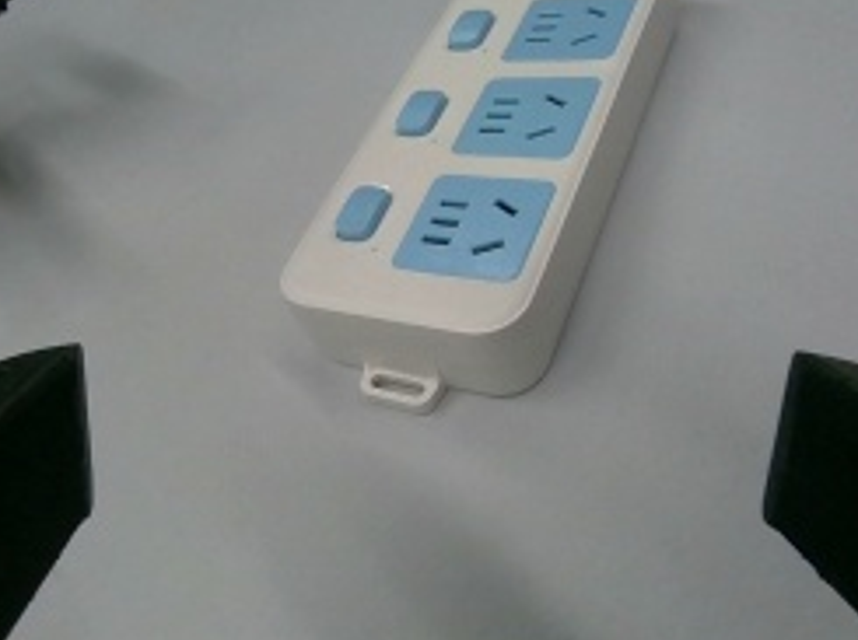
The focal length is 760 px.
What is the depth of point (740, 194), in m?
0.21
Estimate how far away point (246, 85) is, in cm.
33.6
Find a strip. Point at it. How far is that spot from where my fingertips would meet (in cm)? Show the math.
Where the fingertips would meet: pixel (408, 376), depth ≈ 11.2 cm
Strip: pixel (492, 162), depth ≈ 20.5 cm
Forward = object depth − fingertip depth = 20.5 − 11.2 = 9.3 cm
Right of the fingertips ≈ 3.0 cm
Down from the fingertips ≈ -5.1 cm
Distance = √(forward² + right² + down²) = √(9.3² + 3.0² + (-5.1)²) = 11.0 cm
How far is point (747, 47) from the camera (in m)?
0.24
